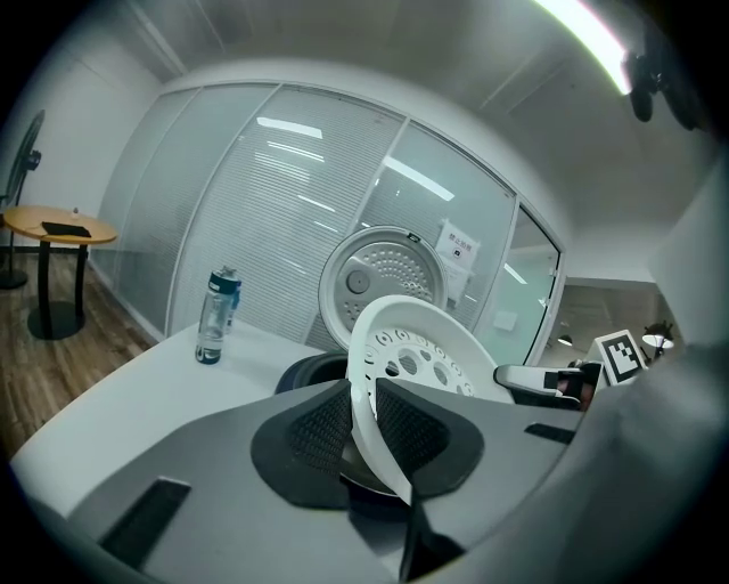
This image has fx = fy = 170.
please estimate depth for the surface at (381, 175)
About 96.1 cm.
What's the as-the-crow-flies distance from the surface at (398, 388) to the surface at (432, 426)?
About 3.4 cm.
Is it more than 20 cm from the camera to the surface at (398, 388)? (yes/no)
No.
